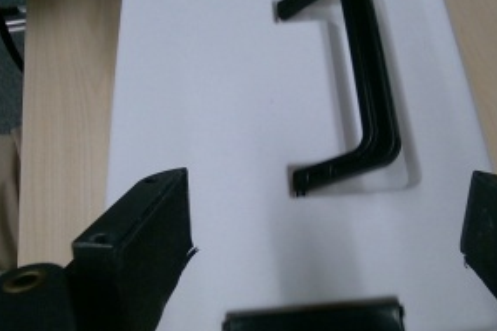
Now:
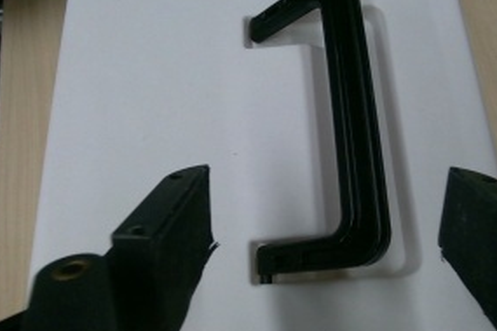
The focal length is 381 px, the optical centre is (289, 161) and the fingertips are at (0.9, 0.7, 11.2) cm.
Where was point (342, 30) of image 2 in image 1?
[358, 5]
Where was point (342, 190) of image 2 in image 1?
[363, 116]
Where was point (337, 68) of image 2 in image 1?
[355, 35]
